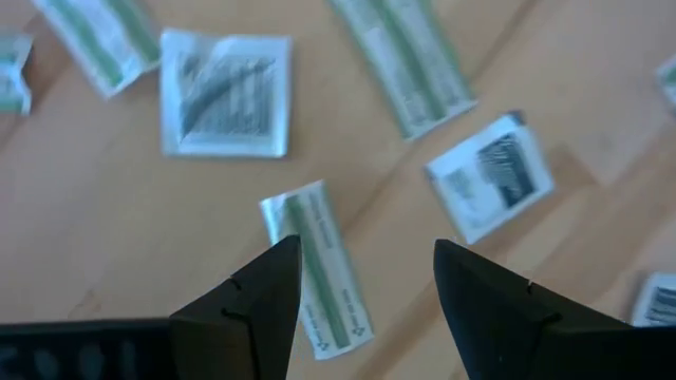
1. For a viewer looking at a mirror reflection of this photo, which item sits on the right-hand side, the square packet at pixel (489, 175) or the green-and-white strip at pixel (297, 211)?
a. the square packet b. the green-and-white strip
b. the green-and-white strip
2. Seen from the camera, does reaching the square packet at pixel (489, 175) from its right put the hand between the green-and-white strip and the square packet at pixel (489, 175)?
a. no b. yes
a. no
